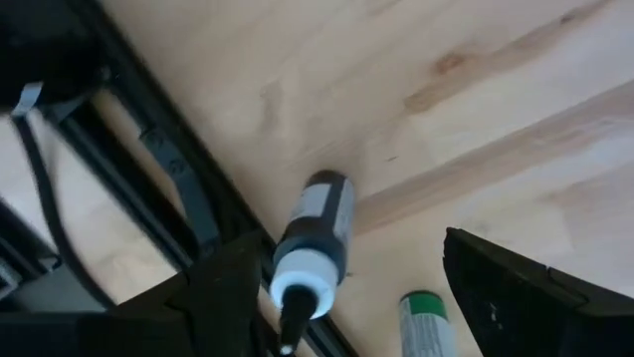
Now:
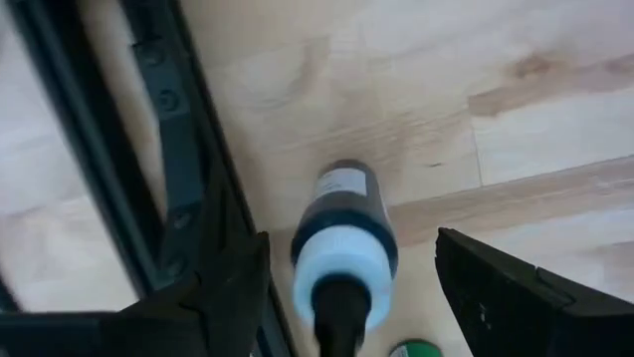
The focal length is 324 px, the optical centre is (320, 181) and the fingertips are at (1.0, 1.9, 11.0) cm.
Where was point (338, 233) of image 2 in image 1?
[297, 256]
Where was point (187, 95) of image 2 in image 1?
[187, 159]
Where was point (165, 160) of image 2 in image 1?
[187, 209]
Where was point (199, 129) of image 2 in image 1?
[204, 180]
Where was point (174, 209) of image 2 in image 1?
[203, 244]
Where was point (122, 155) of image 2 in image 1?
[159, 204]
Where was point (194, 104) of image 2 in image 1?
[194, 163]
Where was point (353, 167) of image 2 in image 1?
[322, 181]
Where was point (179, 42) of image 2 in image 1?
[170, 120]
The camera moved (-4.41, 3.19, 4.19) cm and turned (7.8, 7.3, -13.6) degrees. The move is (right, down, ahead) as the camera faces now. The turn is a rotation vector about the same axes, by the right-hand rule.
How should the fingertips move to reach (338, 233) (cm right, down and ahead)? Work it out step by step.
In image 1: (297, 256)
Lens distortion: small
Corrected for the turn = (297, 256) rotated by (-7.8, -7.3, 13.6) degrees = (230, 293)
Disparity in x = 230 − 338 = -108 px
Pixels from centre = 230 − 320 = -90 px
Depth = (focal length × move right − pixels from centre × move ahead) ÷ disparity = (324 × (-4.41) − (-90) × 4.19) ÷ (-108) = (-1428.84 − (-377.1)) ÷ (-108) = -1051.74 ÷ (-108) = 9.7 cm
Right of the camera = (x − centre x) × depth ÷ focal length = (338 − 320) × 9.7 ÷ 324 = 0.5 cm
Down from the camera = (y − centre y) × depth ÷ focal length = (233 − 181) × 9.7 ÷ 324 = 1.6 cm
From the fingertips = (right, down, depth) − fingertips = (0.5, 1.6, 9.7) − (1.0, 1.9, 11.0) = (-0.5, -0.3, -1.3) cm
If I closed now, would that point be between the fingertips? yes
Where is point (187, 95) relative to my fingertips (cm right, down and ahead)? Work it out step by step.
In image 1: (187, 159)
Lens distortion: small
Corrected for the turn = (187, 159) rotated by (-7.8, -7.3, 13.6) degrees = (142, 165)
Disparity in y = 165 − 95 = 70 px
Pixels from centre = 165 − 181 = -16 px
Depth = (focal length × move down − pixels from centre × move ahead) ÷ disparity = (324 × 3.19 − (-16) × 4.19) ÷ 70 = (1033.56 − (-67.04)) ÷ 70 = 1100.6 ÷ 70 = 15.7 cm
Right of the camera = (x − centre x) × depth ÷ focal length = (187 − 320) × 15.7 ÷ 324 = -6.4 cm
Down from the camera = (y − centre y) × depth ÷ focal length = (95 − 181) × 15.7 ÷ 324 = -4.2 cm
From the fingertips = (right, down, depth) − fingertips = (-6.4, -4.2, 15.7) − (1.0, 1.9, 11.0) = (-7.4, -6.1, 4.7) cm
If I closed now, would that point be between the fingertips? no
